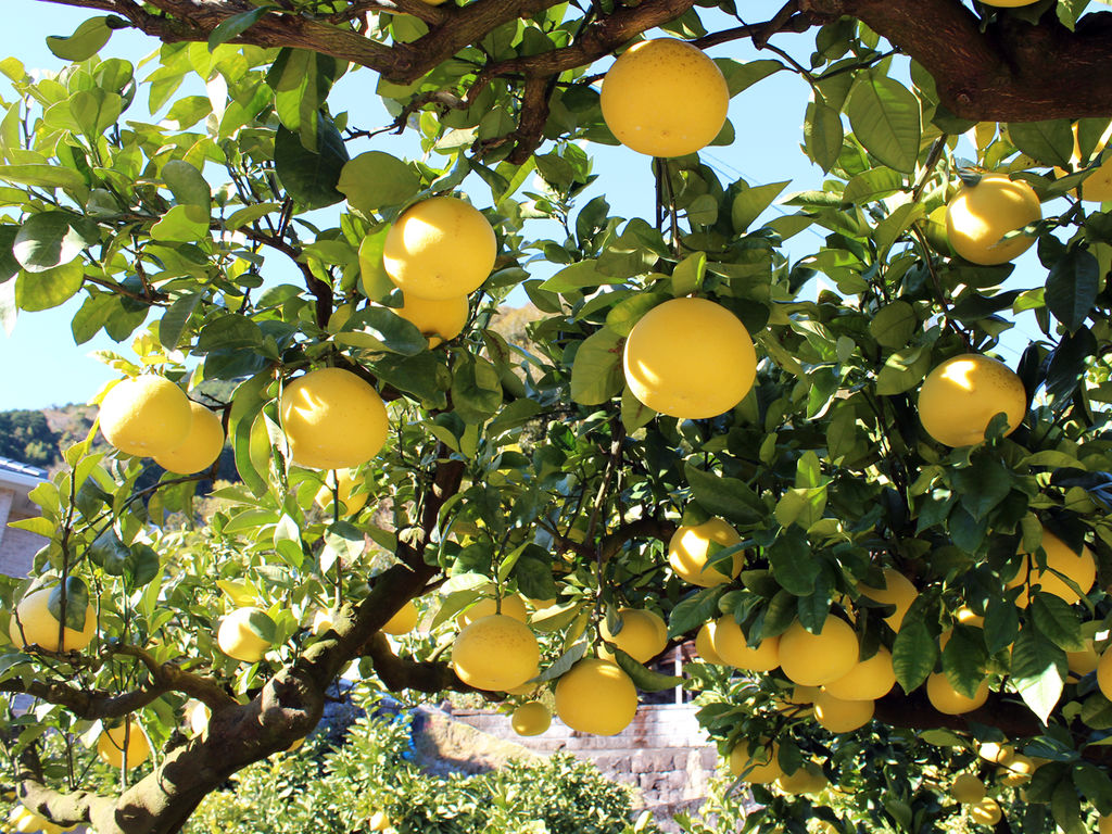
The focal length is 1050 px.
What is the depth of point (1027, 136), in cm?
122.6
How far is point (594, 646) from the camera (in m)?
1.480
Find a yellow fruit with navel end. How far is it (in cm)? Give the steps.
Pixel: (664, 98)
Edges: (602, 90), (729, 104)
Span in the image = √((729 − 602)² + (104 − 90)²) = 128 px
True span ≈ 12.1 cm
Distance = focal length × true span / span in the image = 1050 × 12.1 / 128 = 99.3 cm
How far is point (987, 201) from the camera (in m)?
1.196
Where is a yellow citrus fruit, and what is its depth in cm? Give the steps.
Pixel: (690, 359)
Edges: (623, 354), (756, 364)
Span in the image = √((756 − 623)² + (364 − 354)²) = 133 px
True span ≈ 12.5 cm
Distance = focal length × true span / span in the image = 1050 × 12.5 / 133 = 98.7 cm
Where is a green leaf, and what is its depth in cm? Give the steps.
Pixel: (885, 119)
Edges: (864, 73), (910, 173)
Span in the image = √((910 − 864)² + (173 − 73)²) = 110 px
True span ≈ 12.2 cm
Distance = focal length × true span / span in the image = 1050 × 12.2 / 110 = 116.5 cm
